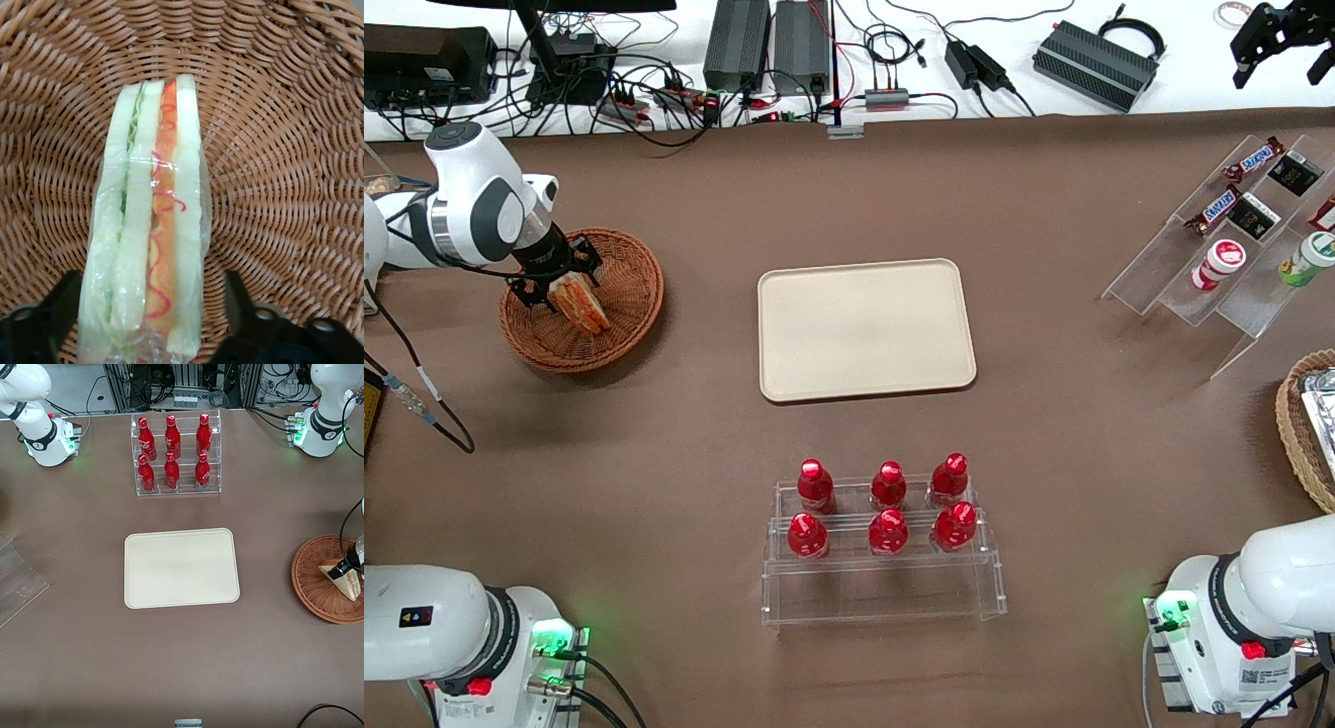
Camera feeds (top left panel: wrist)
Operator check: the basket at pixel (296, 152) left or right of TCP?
Right, I think.
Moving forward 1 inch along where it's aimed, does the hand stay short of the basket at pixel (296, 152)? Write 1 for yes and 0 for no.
1
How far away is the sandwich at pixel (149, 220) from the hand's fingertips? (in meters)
The gap is 0.050 meters.
